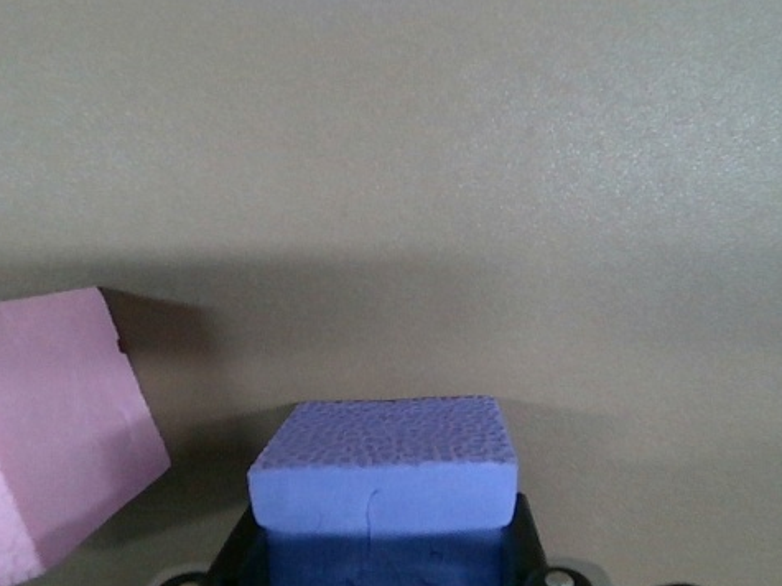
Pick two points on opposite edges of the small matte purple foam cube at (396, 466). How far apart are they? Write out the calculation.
Actual size ≈ 5.7 cm
Endpoints: (248, 472), (515, 463)
Apparent size = √((515 − 248)² + (472 − 463)²) = 267 px
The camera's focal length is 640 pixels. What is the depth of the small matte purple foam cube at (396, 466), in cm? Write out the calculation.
Depth = focal length × actual size / apparent size = 640 × 5.7 / 267 = 13.7 cm
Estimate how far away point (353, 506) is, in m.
0.135
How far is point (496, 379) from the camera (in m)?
0.194
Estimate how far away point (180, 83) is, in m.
0.186
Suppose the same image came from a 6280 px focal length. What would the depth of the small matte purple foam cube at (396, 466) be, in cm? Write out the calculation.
Depth = focal length × actual size / apparent size = 6280 × 5.7 / 267 = 134.1 cm
